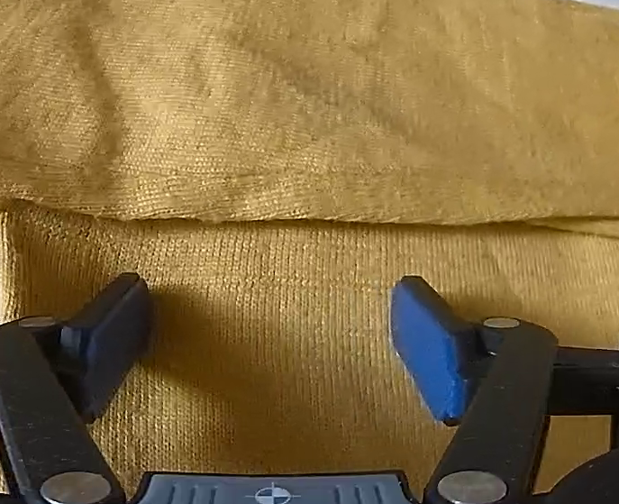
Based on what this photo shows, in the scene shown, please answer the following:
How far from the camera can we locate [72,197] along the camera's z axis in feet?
0.492

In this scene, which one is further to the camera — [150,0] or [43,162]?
[150,0]

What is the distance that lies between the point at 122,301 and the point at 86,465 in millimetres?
57

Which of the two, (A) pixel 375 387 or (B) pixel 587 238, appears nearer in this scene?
(A) pixel 375 387

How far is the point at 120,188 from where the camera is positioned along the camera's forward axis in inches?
6.16

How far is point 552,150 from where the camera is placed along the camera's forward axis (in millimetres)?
197

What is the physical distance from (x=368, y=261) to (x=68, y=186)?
0.075 meters

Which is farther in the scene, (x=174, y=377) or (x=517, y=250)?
(x=517, y=250)

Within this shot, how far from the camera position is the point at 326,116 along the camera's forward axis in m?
0.180

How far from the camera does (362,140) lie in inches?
7.03

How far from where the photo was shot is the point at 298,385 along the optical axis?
0.483 ft

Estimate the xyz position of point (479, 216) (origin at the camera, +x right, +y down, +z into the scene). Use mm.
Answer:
(46, -9, 179)

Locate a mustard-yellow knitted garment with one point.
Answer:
(298, 96)

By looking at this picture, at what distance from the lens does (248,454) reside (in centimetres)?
13.6

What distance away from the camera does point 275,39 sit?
0.632ft

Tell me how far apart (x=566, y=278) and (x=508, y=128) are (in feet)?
0.164

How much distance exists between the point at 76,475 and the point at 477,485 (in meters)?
0.042

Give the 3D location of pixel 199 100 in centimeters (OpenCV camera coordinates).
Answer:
(-2.9, -3.9, 17.0)
